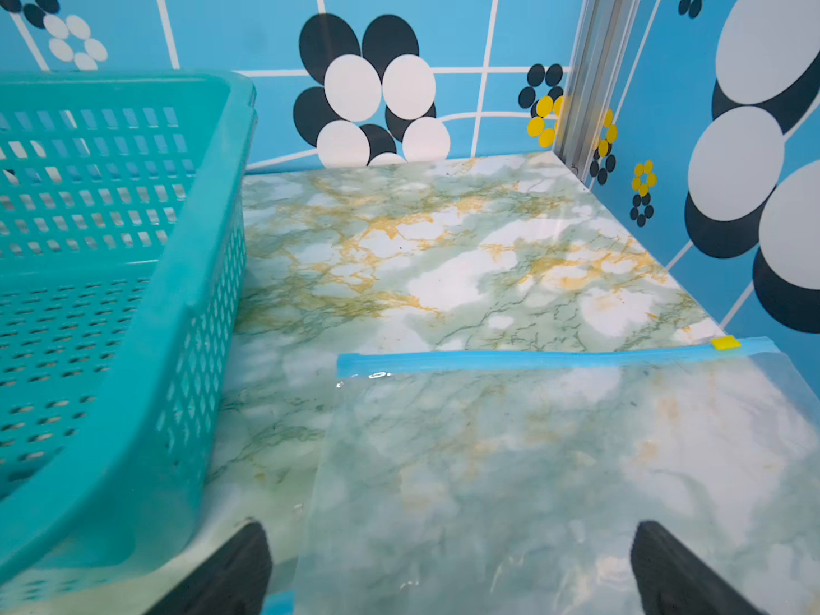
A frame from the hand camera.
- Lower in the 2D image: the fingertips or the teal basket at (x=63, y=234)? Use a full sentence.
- The fingertips are lower in the 2D image.
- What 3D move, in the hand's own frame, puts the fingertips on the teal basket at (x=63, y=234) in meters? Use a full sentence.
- It's 0.251 m to the left, 0.030 m up and 0.182 m forward.
